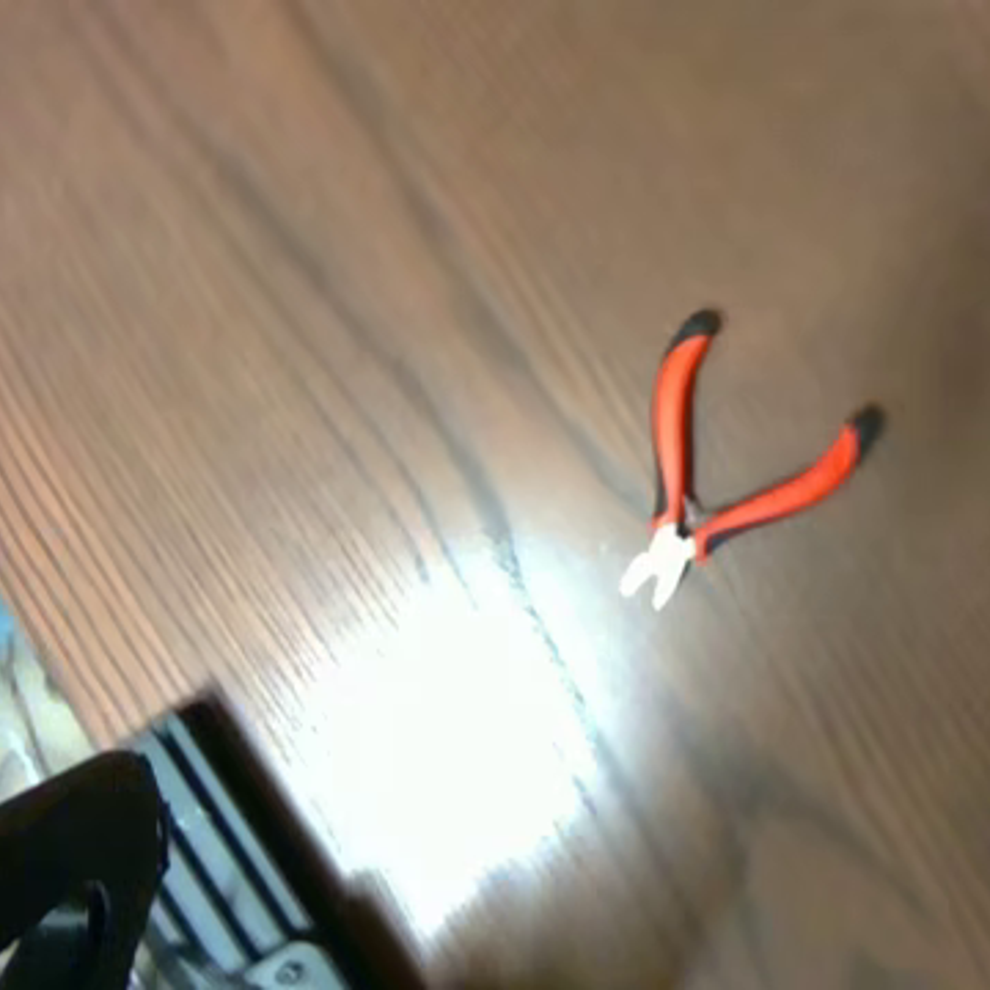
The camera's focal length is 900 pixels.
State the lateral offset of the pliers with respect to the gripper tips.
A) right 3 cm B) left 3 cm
A
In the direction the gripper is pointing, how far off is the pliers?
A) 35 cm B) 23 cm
B
